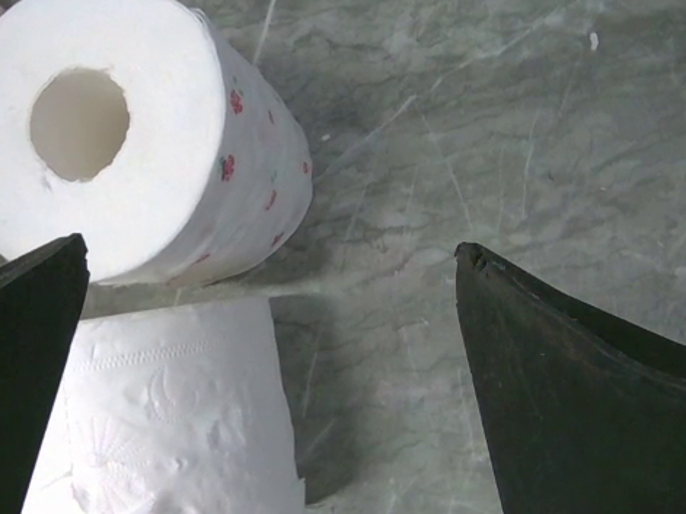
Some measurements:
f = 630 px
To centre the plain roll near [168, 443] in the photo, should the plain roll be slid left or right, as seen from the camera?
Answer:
right
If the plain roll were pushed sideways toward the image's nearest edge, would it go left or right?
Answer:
left
